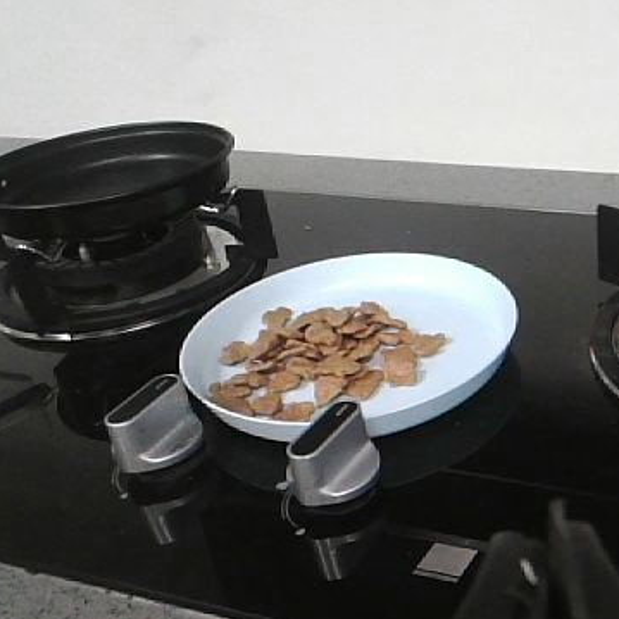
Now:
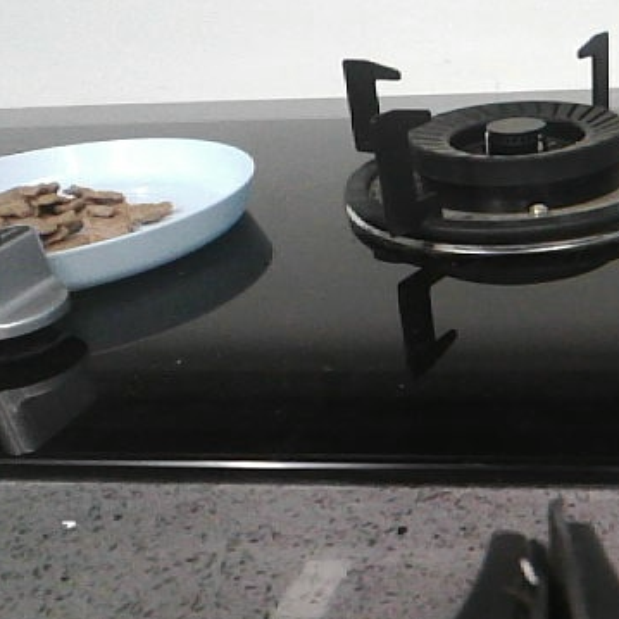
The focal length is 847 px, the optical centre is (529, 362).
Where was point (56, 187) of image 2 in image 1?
[354, 311]
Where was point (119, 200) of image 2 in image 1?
[403, 328]
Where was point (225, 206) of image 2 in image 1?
[495, 362]
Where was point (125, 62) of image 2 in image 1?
[389, 127]
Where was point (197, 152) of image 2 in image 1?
[463, 274]
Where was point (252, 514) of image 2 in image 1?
out of view
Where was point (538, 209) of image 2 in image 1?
out of view
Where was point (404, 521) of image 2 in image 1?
out of view
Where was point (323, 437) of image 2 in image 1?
out of view
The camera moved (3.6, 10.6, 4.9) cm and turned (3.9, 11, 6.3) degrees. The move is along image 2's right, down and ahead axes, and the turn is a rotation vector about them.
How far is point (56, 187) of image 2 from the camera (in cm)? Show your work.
Same point in image 1: (354, 311)
Lens distortion: small
With the camera's turn undone = (354, 311) rotated by (-3.9, -11, -6.3) degrees = (174, 397)
Disparity in y = 397 - 187 = 210 px
Pixels from centre = 397 - 362 = 35 px
Depth = (focal length * move down - pixels from centre * move ahead) / disparity = (847 * 10.6 - 35 * 4.9) / 210 = (8978.2 - 171.5) / 210 = 8806.7 / 210 = 41.9 cm
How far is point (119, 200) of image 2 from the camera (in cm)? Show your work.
Same point in image 1: (403, 328)
Lens distortion: small
With the camera's turn undone = (403, 328) rotated by (-3.9, -11, -6.3) degrees = (230, 409)
Disparity in y = 409 - 200 = 209 px
Pixels from centre = 409 - 362 = 47 px
Depth = (focal length * move down - pixels from centre * move ahead) / disparity = (847 * 10.6 - 47 * 4.9) / 209 = (8978.2 - 230.3) / 209 = 8747.9 / 209 = 41.9 cm
